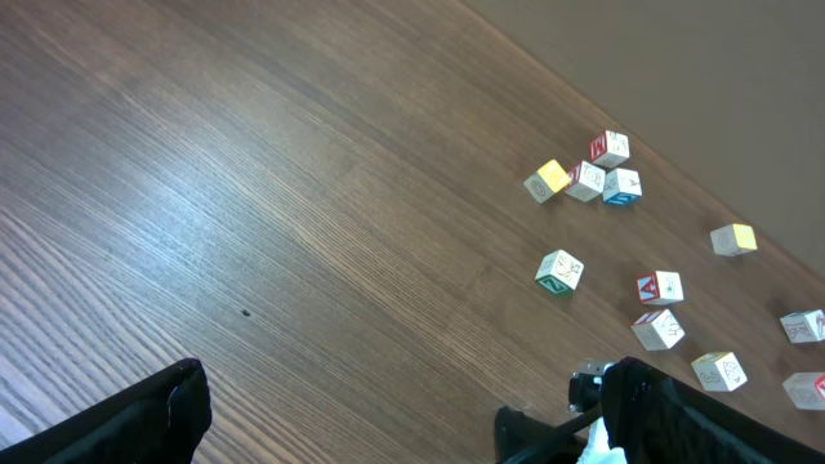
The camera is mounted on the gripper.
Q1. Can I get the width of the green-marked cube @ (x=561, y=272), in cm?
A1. 3.9

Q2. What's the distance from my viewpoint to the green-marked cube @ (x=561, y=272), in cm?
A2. 40.1

